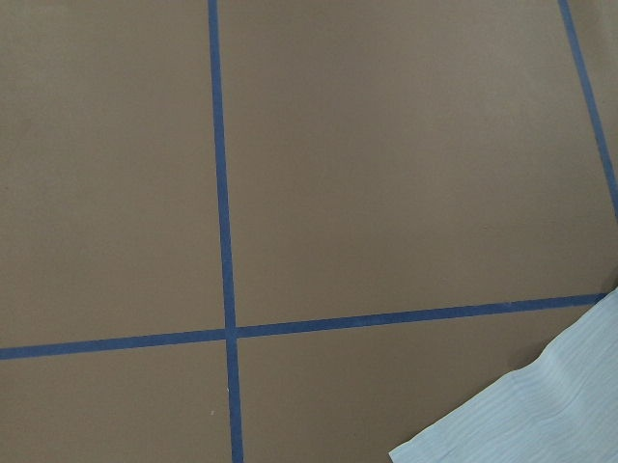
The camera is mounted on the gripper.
[request] what is distance of pixel (583,208) to the camera
[reply] about 0.466 m
[request] From pixel (204,152), how far is pixel (126,357)?
[reply] about 0.211 m
[request] From where this photo was taken, how far away is pixel (126,357)?
[reply] about 0.412 m
[request] In this picture, how far from the camera is pixel (471,435)?
[reply] about 0.410 m
[request] Would pixel (249,443) be more than 0.8 m from the camera in this shot? (Y/N)
[reply] N
